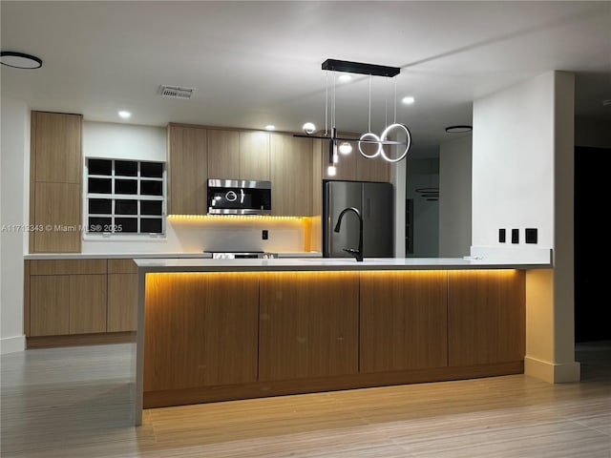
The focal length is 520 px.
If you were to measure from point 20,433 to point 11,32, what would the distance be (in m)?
2.59

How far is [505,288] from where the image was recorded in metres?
4.37

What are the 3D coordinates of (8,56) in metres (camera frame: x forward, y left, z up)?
(3.96, 2.26, 1.31)

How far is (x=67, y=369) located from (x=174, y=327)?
1.78 meters

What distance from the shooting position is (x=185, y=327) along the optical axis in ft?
11.4

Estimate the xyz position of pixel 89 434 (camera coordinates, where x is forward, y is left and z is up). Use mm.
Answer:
(3014, 1248, -1188)

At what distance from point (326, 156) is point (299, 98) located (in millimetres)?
1638

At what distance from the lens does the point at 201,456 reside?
8.79 ft

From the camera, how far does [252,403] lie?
11.7 feet

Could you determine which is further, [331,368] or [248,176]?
[248,176]

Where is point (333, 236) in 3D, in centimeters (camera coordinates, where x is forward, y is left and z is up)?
(664, -36, -9)

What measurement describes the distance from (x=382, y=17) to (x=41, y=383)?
3.71 metres

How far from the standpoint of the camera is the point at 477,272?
4.30 m

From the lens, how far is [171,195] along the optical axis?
20.5 ft

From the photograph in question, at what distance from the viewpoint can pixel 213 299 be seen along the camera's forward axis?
3.54 meters

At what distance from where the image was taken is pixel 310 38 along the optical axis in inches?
140

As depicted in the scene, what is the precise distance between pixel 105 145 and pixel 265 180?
2012mm

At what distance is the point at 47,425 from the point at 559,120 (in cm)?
432

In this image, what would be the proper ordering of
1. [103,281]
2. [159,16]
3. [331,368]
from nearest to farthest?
[159,16] → [331,368] → [103,281]

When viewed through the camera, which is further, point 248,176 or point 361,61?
point 248,176

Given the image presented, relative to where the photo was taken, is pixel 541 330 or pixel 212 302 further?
pixel 541 330

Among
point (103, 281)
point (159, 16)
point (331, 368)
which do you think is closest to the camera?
point (159, 16)

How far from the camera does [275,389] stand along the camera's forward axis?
372 centimetres
